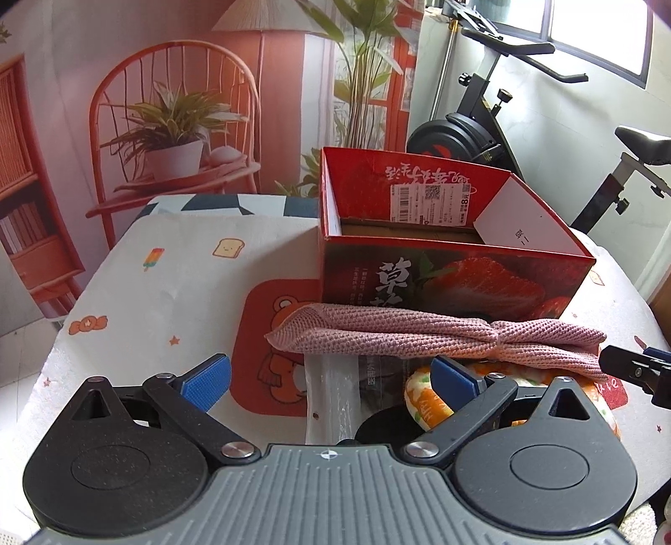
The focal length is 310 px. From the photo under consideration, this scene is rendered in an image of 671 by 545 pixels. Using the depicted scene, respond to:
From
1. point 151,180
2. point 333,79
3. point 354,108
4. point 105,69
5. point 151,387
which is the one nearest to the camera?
point 151,387

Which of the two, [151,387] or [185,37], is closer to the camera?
[151,387]

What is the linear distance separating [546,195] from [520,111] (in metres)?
0.372

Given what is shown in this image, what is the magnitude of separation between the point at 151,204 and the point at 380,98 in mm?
685

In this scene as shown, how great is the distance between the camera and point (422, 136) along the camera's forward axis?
1157mm

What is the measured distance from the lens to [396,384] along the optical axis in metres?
0.264

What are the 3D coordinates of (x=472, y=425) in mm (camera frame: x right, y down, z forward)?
(36, 36, 68)

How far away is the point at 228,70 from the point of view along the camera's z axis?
1.834 ft

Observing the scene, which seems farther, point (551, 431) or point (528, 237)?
point (528, 237)

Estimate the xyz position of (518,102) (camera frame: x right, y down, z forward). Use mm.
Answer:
(783, -749, 964)

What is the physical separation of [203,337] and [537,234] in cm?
44.0

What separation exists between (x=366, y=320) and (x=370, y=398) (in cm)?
6.9

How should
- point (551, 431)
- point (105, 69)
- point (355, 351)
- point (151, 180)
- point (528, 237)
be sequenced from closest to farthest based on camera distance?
point (551, 431), point (355, 351), point (528, 237), point (105, 69), point (151, 180)

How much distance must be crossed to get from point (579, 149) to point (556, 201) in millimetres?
246

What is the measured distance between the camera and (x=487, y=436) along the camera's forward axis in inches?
2.38

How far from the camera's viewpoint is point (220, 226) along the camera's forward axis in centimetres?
48.4

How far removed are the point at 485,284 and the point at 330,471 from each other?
0.888 feet

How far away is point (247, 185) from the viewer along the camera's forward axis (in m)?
0.793

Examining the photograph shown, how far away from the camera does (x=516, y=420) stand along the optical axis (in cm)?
8.3

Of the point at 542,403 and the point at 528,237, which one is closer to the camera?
the point at 542,403

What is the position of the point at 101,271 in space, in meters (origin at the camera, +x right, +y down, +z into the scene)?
(-0.350, -0.018, 0.387)

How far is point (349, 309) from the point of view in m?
0.263

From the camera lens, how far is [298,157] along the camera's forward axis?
81.5cm
